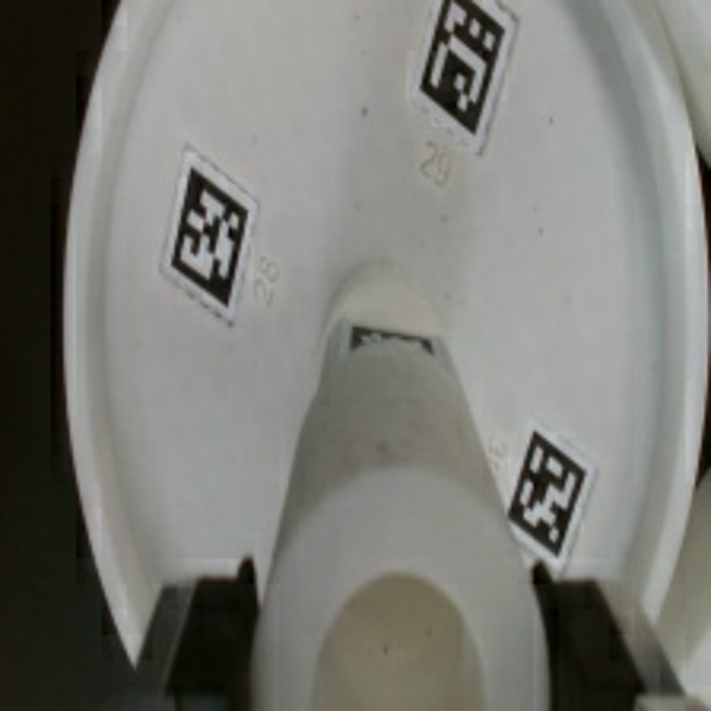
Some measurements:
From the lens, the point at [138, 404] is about 17.2cm away.
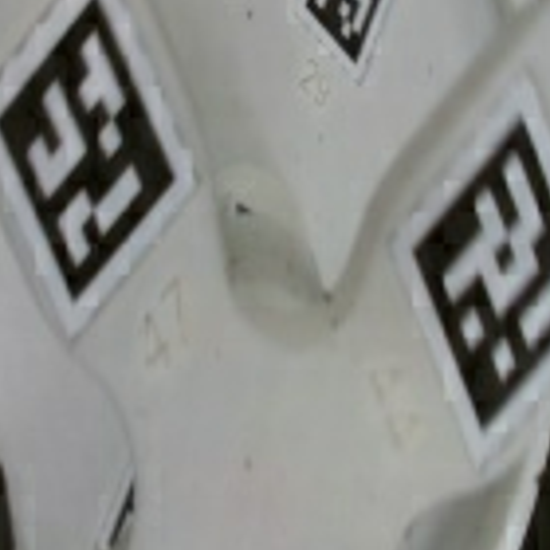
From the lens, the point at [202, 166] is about 9.2cm away.
